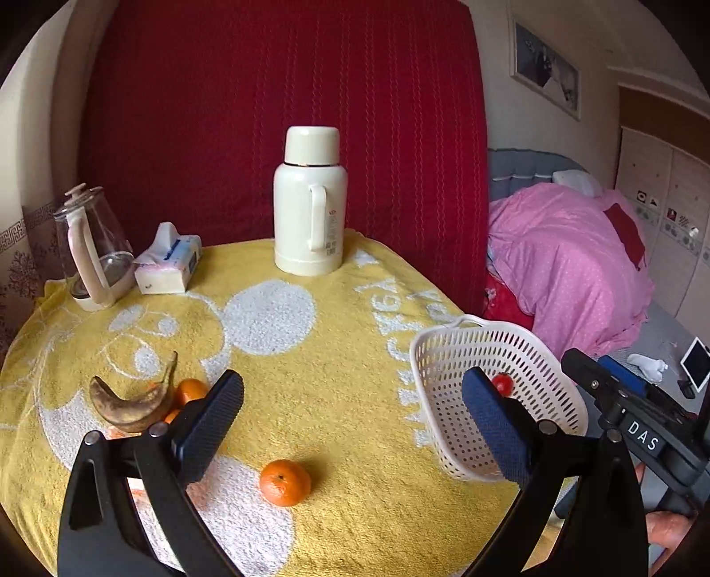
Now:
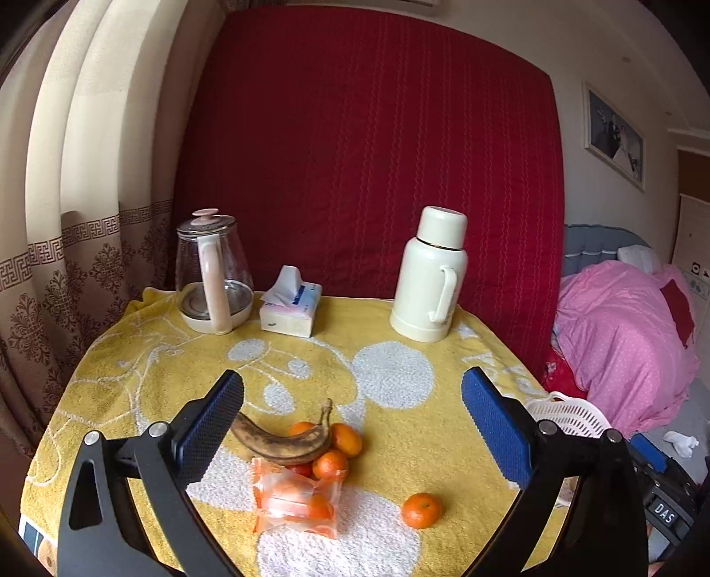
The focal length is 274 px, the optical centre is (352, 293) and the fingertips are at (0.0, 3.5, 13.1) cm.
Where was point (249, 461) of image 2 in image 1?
[107, 431]
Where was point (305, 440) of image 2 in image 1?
[144, 402]
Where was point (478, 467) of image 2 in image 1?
[370, 420]
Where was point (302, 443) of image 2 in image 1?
[141, 405]
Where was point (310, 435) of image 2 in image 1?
[149, 395]
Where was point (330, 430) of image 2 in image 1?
[174, 387]
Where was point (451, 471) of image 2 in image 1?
[332, 427]
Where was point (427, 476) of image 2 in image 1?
[300, 436]
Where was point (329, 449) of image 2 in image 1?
[173, 409]
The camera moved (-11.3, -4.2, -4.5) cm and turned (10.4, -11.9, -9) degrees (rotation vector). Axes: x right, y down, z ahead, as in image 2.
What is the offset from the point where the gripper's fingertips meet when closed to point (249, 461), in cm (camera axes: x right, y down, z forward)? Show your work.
In image 1: (107, 431)
Lens distortion: too large to triangulate
Depth ≈ 24.4 cm
Right of the camera ≈ -11.3 cm
Down from the camera ≈ 18.5 cm
Offset = (right, down, depth) − fingertips = (-11.3, 18.5, 24.4) − (0.0, 3.5, 13.1) = (-11.3, 15.0, 11.3) cm
If I closed now, would that point be between the fingertips? no
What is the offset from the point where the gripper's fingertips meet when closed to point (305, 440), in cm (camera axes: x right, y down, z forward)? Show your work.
In image 1: (144, 402)
Lens distortion: too large to triangulate
Depth ≈ 23.4 cm
Right of the camera ≈ -4.5 cm
Down from the camera ≈ 14.3 cm
Offset = (right, down, depth) − fingertips = (-4.5, 14.3, 23.4) − (0.0, 3.5, 13.1) = (-4.5, 10.8, 10.3) cm
If I closed now, would that point be between the fingertips? no
